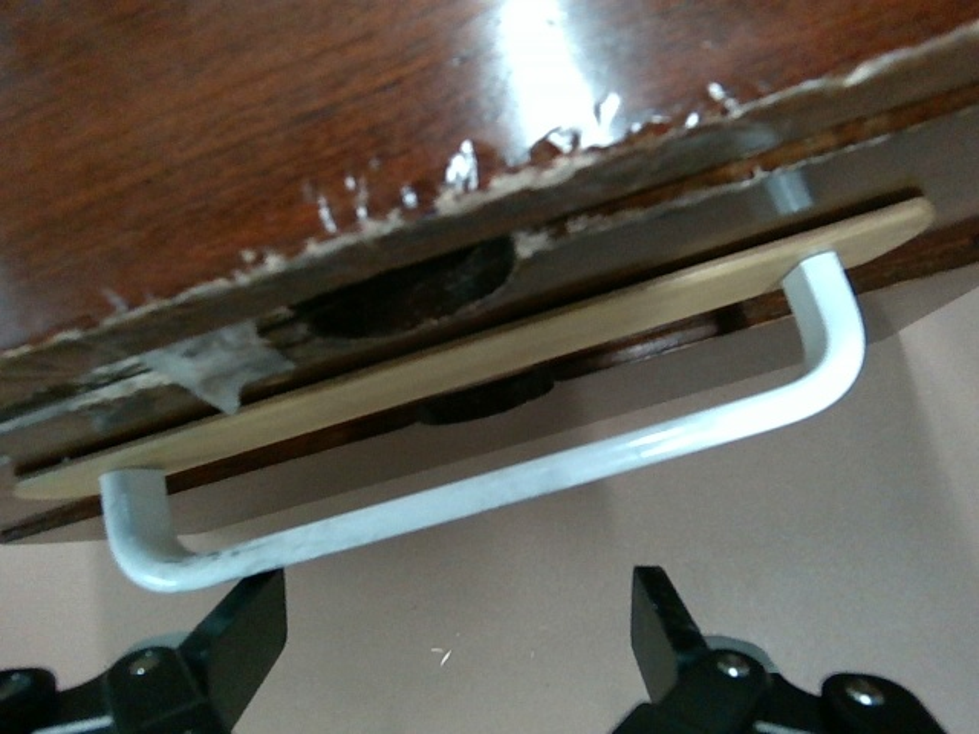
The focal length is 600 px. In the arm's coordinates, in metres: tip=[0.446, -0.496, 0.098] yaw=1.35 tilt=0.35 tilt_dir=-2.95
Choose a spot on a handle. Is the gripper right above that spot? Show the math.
Handle: pixel (147, 551)
Going straight down, the gripper lands at: (508, 565)
Gap right in the image ≈ -0.055 m
Gap up in the image ≈ 0.015 m
Image right, in the arm's axes = (cos(yaw), sin(yaw)) = (cos(1.35), sin(1.35)) = (0.219, 0.976)
Image up, in the arm's axes = (-sin(yaw), cos(yaw)) = (-0.976, 0.219)
Move = gap right × image right + gap up × image up = -0.055 × (0.219, 0.976) + 0.015 × (-0.976, 0.219) = (-0.027, -0.050) m
New position = tip + move = (0.446, -0.496) + (-0.027, -0.050) = (0.419, -0.546) m
Distance to move = √((-0.027)² + (-0.050)²) = 0.057 m
Lined up (within 0.02 m)? 0.057 ≥ 0.02, so no
